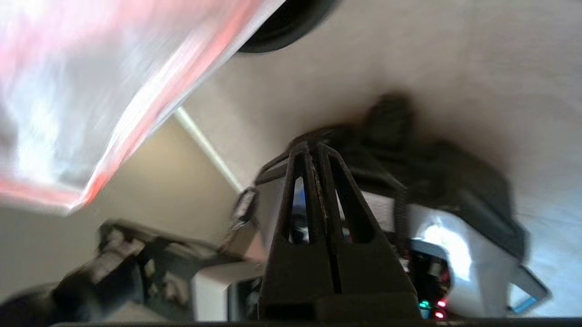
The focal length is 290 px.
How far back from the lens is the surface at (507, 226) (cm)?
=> 42.1 centimetres
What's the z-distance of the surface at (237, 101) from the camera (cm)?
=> 74.5 centimetres
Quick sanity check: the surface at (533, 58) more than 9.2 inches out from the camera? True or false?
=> true
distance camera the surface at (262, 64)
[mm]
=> 620 millimetres
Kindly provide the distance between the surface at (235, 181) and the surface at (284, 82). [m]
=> 0.573 metres
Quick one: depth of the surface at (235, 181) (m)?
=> 1.106 metres
